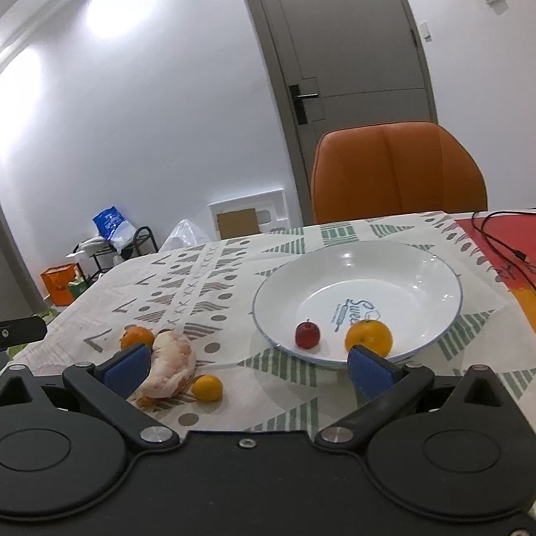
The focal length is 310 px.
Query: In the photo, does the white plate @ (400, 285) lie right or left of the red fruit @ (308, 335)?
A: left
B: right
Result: B
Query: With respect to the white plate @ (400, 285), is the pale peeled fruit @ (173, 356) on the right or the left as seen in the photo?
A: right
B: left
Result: B
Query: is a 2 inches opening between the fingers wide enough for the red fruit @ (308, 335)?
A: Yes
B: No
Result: A
